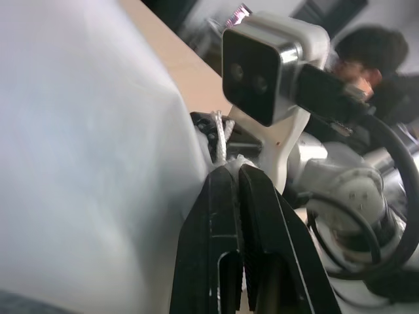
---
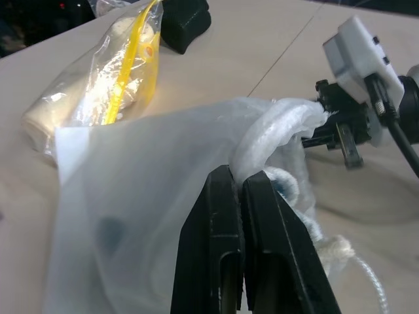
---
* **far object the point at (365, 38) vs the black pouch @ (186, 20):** the black pouch @ (186, 20)
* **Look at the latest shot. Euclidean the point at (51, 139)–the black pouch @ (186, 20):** 10.7 inches
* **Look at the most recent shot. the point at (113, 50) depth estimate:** 10.5 inches
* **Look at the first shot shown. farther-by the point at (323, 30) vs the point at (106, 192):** 0.8 inches
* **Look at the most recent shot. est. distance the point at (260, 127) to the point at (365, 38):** 5.5 inches
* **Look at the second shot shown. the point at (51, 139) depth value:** 9.2 inches
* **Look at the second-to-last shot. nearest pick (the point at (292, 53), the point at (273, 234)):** the point at (273, 234)
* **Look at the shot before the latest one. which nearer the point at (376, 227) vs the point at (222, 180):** the point at (222, 180)
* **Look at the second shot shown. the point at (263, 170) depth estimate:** 3.1 inches
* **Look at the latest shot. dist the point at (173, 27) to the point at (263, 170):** 14.8 inches
